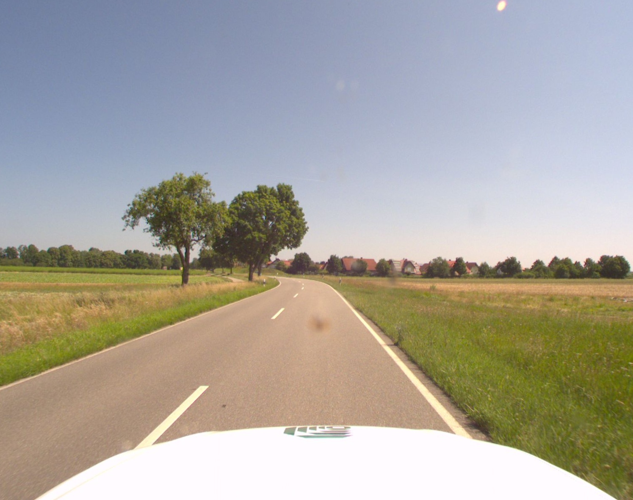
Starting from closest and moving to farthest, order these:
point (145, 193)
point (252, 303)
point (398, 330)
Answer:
point (398, 330), point (252, 303), point (145, 193)

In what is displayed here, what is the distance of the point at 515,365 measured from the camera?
649 centimetres

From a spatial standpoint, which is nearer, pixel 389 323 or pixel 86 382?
pixel 86 382

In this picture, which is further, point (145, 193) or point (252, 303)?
point (145, 193)

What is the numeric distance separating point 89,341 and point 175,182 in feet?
65.8

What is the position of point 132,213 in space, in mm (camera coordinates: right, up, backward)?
(-11125, 2155, -24660)

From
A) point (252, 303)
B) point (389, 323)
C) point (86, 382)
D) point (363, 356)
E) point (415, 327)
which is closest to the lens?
point (86, 382)

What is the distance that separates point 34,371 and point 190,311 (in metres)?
8.37

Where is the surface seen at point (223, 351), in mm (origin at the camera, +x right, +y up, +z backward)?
(-1836, -1962, -7933)

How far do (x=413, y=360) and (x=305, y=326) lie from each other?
196 inches

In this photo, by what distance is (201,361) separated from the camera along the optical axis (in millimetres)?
7051

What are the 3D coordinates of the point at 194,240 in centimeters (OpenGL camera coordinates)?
(-834, 62, -2787)

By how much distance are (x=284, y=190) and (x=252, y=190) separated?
439 centimetres

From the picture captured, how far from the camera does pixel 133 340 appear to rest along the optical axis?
964 centimetres

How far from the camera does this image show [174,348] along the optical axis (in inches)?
327

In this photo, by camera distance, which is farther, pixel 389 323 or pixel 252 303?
pixel 252 303

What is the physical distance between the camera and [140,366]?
6.73 metres

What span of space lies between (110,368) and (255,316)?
8.10m

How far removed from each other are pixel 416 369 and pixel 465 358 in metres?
0.88

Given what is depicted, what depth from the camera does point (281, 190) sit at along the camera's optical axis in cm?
4938

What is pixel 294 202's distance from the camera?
49171 mm

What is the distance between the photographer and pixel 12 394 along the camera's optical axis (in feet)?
17.3

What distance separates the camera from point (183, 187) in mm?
26216
